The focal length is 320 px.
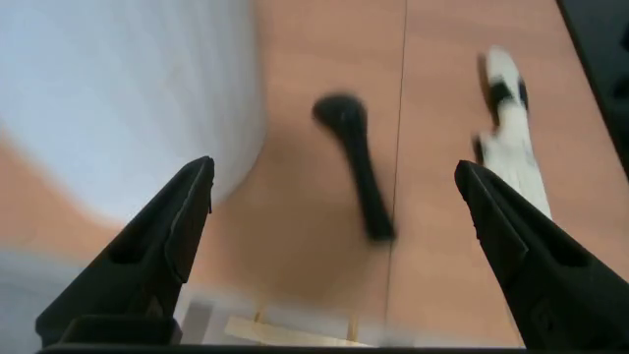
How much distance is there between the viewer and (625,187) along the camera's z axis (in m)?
0.31

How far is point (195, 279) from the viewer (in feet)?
0.74

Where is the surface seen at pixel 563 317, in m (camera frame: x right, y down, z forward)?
(0.056, 0.032, 0.072)

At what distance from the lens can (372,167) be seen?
0.923 feet

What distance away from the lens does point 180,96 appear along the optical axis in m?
0.16

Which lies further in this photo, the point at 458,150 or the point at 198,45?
the point at 458,150

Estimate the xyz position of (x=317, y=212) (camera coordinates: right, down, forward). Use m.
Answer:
(0.004, 0.030, 0.260)

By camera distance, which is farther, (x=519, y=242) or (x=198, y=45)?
(x=198, y=45)

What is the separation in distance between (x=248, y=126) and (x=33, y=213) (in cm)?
17.7

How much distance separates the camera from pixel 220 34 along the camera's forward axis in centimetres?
16.1

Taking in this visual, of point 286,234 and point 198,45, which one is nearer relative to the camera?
point 198,45

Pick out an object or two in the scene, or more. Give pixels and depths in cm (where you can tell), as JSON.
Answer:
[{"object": "black spoon", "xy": [359, 168], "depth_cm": 27.7}, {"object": "white knife", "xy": [511, 128]}]

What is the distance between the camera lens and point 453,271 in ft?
0.80

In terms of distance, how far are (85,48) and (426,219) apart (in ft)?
0.81

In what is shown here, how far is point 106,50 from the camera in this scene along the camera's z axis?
0.395ft

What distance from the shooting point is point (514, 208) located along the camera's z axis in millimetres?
94

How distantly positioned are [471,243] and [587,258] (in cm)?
19.1

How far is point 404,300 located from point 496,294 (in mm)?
70
